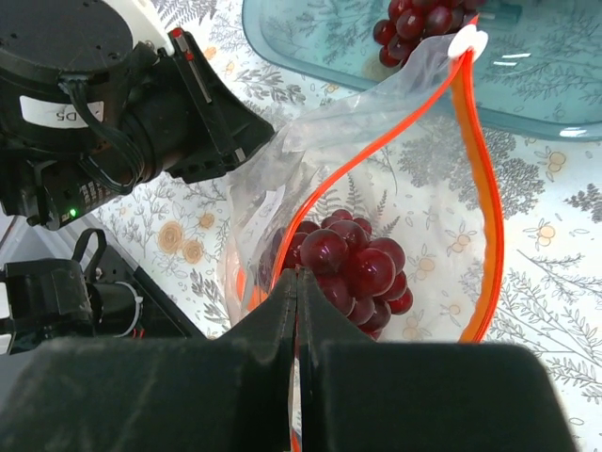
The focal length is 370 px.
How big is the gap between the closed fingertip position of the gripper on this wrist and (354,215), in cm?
21.5

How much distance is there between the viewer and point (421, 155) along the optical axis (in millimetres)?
338

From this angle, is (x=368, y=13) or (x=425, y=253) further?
(x=368, y=13)

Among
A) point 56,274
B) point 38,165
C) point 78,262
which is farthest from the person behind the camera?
point 78,262

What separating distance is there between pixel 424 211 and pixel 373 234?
0.050m

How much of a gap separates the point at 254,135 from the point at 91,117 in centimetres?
16.9

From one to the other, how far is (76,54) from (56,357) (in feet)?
0.479

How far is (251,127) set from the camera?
0.313 m

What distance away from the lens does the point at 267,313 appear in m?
0.096

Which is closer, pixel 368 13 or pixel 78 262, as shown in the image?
pixel 368 13

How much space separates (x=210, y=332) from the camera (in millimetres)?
402

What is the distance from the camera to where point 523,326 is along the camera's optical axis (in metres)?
0.284

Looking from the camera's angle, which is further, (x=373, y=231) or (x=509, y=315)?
(x=373, y=231)

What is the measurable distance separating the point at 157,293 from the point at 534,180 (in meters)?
0.409

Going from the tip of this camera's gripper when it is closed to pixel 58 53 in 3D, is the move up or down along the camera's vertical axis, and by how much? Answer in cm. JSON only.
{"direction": "up", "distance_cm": 8.5}

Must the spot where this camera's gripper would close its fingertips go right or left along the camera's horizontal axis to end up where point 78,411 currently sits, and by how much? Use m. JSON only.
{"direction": "left", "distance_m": 0.017}

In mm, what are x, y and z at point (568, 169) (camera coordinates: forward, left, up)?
(288, -211, 48)

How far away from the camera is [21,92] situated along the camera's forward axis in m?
0.141

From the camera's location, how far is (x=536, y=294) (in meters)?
0.284

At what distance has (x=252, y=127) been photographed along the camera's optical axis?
1.029 feet

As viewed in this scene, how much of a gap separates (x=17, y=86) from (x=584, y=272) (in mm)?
358

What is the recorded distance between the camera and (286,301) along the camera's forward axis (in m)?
0.106

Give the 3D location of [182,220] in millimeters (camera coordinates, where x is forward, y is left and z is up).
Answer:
(445, 144, 11)

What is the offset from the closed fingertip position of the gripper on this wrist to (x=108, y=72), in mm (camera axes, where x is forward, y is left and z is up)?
(-2, 76, 82)

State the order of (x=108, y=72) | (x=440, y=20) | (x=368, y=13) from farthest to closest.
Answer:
(x=368, y=13)
(x=440, y=20)
(x=108, y=72)

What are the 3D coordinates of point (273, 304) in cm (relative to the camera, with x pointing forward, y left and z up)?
(10.3, 0.8, -2.1)

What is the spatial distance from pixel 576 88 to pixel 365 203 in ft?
0.632
